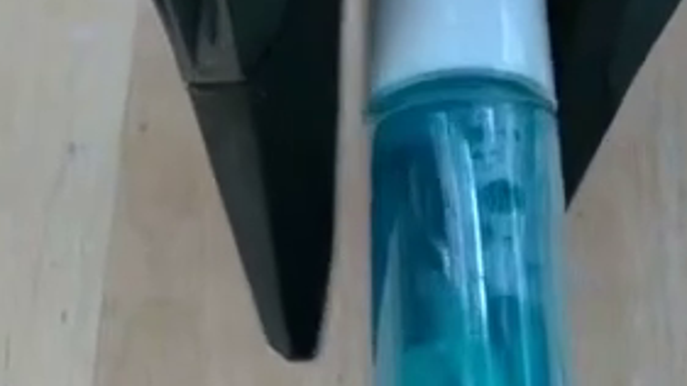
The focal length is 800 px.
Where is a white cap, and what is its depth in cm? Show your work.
Pixel: (460, 13)
Edges: (371, 6), (547, 9)
Size in pixels = sqrt((547 - 371)^2 + (9 - 6)^2) = 176 px
True size ≈ 1.9 cm
Depth = focal length * true size / size in pixels = 800 * 1.9 / 176 = 8.6 cm
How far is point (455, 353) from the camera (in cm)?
7.8
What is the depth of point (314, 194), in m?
0.09
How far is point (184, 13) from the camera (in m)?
0.09
